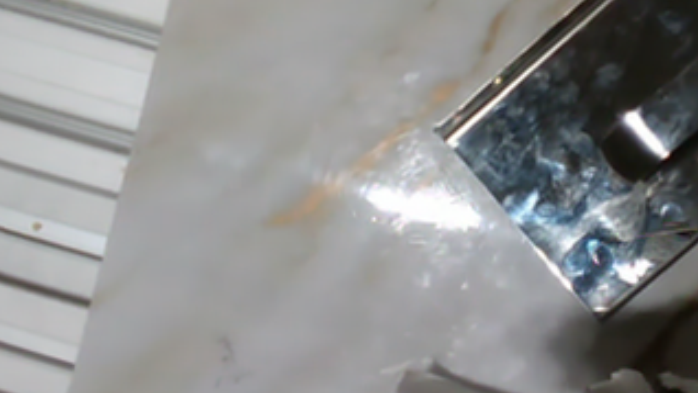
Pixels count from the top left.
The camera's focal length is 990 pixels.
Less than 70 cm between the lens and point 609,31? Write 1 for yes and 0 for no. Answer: 1
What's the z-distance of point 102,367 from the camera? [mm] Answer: approx. 426 mm
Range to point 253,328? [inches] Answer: approx. 16.3 in
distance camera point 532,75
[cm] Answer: approx. 38.8 cm
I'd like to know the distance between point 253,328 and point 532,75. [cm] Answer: approx. 15.2 cm
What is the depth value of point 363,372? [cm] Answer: approx. 40.4 cm
